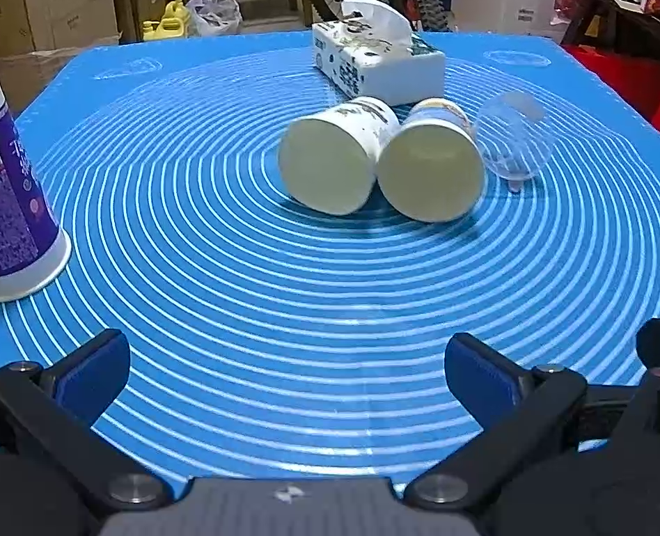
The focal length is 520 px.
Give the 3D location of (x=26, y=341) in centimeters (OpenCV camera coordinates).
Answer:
(-17.2, 4.6, 26.0)

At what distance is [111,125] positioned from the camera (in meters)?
0.455

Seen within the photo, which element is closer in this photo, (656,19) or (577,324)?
(577,324)

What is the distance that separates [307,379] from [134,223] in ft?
0.574

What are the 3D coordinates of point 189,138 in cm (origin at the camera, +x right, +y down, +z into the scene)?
(-12.2, -11.2, 43.1)

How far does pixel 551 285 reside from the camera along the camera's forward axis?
301 mm

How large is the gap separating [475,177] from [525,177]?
0.286ft

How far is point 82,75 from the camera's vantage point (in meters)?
0.559

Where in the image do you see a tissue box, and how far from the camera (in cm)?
[377, 61], 43.7 cm

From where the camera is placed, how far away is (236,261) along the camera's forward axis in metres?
0.317

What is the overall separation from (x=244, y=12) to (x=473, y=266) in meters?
2.232

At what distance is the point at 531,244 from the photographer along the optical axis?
1.081 ft

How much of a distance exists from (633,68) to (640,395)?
4.030ft

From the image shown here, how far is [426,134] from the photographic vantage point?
31.0cm

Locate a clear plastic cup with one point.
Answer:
(513,145)

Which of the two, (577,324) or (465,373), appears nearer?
(465,373)

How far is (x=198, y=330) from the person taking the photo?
0.276m

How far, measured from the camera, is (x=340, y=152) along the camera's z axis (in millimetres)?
320

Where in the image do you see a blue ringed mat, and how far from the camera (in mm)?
(290, 287), 301 mm

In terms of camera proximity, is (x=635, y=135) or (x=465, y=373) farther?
(x=635, y=135)
